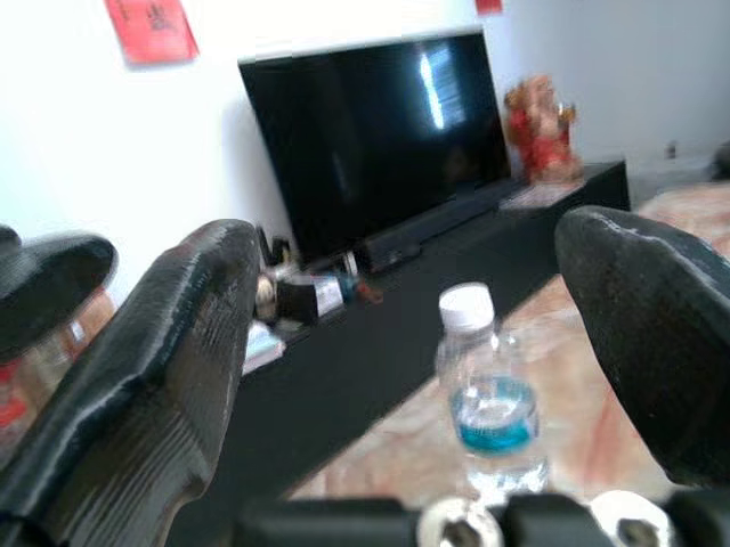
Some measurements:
> Need depth of the spot at 483,325 from the camera.
a: 53.9 centimeters
b: 25.8 centimeters
c: 112.6 centimeters
d: 12.3 centimeters
b
> In this picture, how far from the camera is the spot at 667,311?
a: 0.8 centimeters
b: 6.5 centimeters
c: 1.6 centimeters
d: 3.2 centimeters
b
> For this image, determine the depth of the spot at 639,376.
a: 13.5 centimeters
b: 7.4 centimeters
b
> If you stretched a string from the spot at 189,475 straight to the spot at 478,303, how long would it be?
a: 44.8 centimeters
b: 20.8 centimeters
b
> Say the depth of the spot at 189,475.
a: 3.5 centimeters
b: 2.5 centimeters
c: 6.9 centimeters
d: 4.9 centimeters
c
> Which one is more distant from the lens: the spot at 48,305 or the spot at 496,353?
a: the spot at 48,305
b: the spot at 496,353
b
> How far away from the viewer does the spot at 478,303 sit?
a: 15.9 centimeters
b: 9.9 centimeters
c: 25.7 centimeters
c
